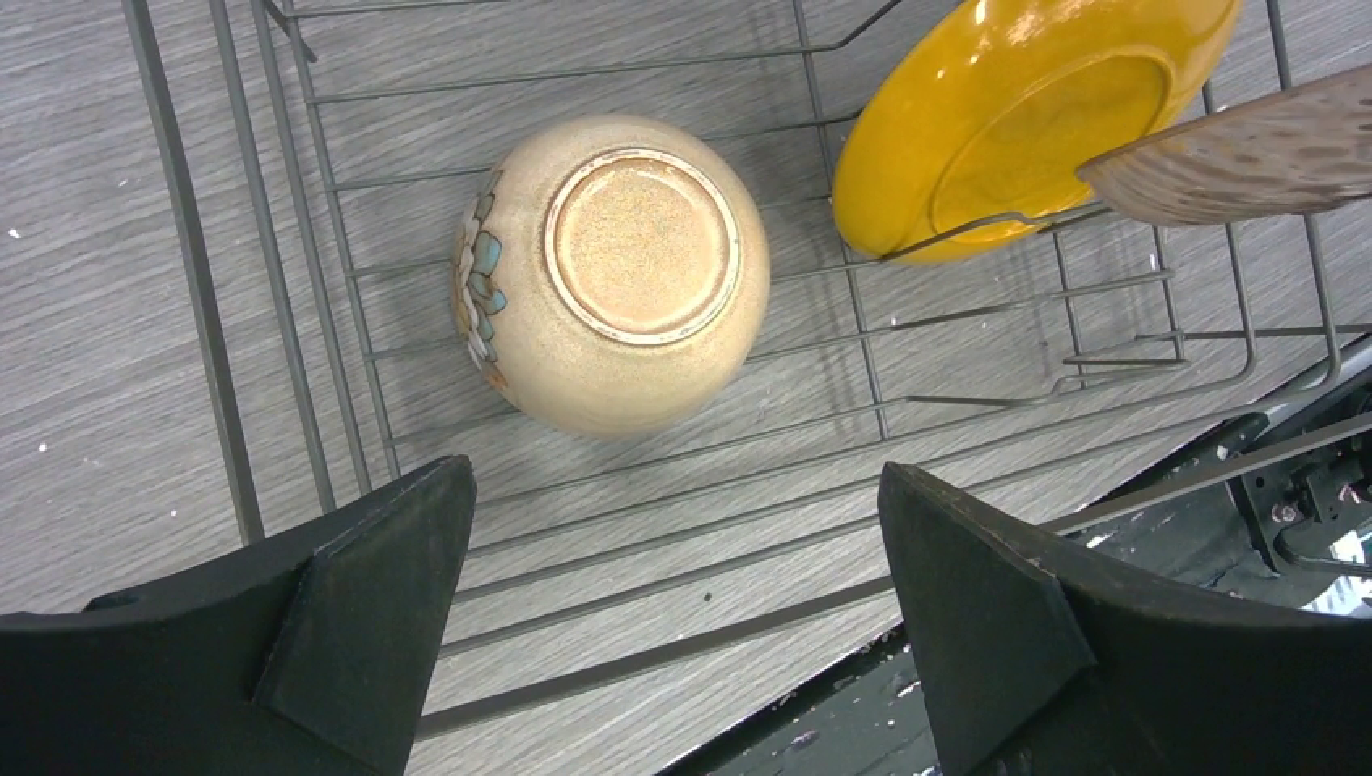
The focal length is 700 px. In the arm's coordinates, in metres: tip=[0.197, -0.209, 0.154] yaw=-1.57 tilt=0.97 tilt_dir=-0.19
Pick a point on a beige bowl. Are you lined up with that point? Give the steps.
Beige bowl: at (612, 275)
Where the gripper would land if lowered straight down: (583, 457)
Gap right in the image ≈ -0.004 m
Gap up in the image ≈ 0.055 m
Image right, in the arm's axes = (cos(yaw), sin(yaw)) = (cos(-1.57), sin(-1.57)) = (0.001, -1.000)
Image up, in the arm's axes = (-sin(yaw), cos(yaw)) = (1.000, 0.001)
Move = gap right × image right + gap up × image up = -0.004 × (0.001, -1.000) + 0.055 × (1.000, 0.001) = (0.055, 0.004) m
Target = tip + move = (0.197, -0.209) + (0.055, 0.004) = (0.252, -0.205) m
Length of the move = √(0.055² + 0.004²) = 0.055 m
Lined up (within 0.02 m)? 0.055 ≥ 0.02, so no
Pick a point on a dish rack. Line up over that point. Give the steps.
Dish rack: at (1126, 371)
Where the gripper would land if lowered straight down: (583, 457)
Gap right in the image ≈ 0.279 m
Gap up in the image ≈ 0.042 m
Image right, in the arm's axes = (cos(yaw), sin(yaw)) = (cos(-1.57), sin(-1.57)) = (0.001, -1.000)
Image up, in the arm's axes = (-sin(yaw), cos(yaw)) = (1.000, 0.001)
Move = gap right × image right + gap up × image up = 0.279 × (0.001, -1.000) + 0.042 × (1.000, 0.001) = (0.042, -0.279) m
Target = tip + move = (0.197, -0.209) + (0.042, -0.279) = (0.239, -0.488) m
Length of the move = √(0.042² + (-0.279)²) = 0.282 m
Lined up already (within 0.02 m)? 0.282 ≥ 0.02, so no
